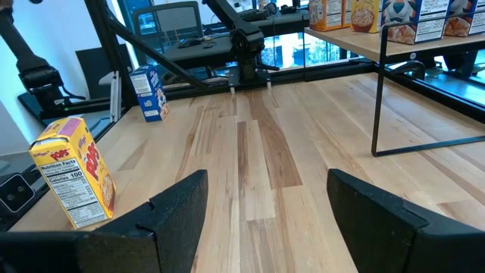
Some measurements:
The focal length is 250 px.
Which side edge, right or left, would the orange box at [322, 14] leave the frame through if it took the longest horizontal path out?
Left.
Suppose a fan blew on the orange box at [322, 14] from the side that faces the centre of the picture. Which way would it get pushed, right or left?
Right.
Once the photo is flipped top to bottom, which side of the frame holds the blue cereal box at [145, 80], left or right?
Left.
